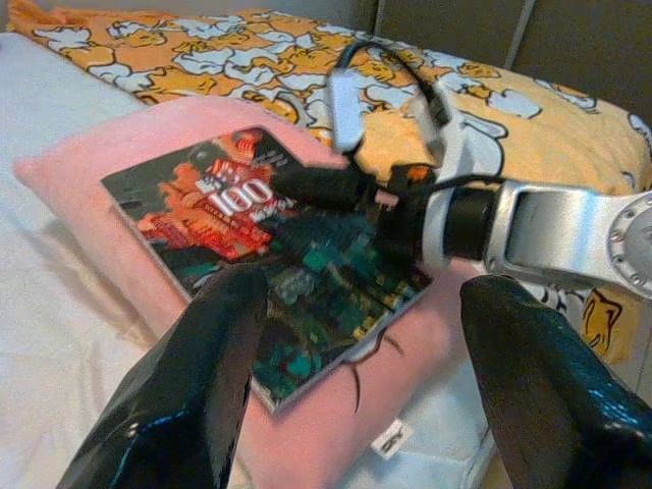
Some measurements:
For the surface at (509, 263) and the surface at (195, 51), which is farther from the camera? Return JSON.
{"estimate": "surface at (195, 51)"}
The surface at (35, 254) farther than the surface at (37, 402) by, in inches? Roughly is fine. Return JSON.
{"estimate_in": 5}
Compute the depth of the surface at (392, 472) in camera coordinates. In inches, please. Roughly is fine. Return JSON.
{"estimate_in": 12}
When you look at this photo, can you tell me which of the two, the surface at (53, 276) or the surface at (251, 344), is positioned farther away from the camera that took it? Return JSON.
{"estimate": "surface at (53, 276)"}
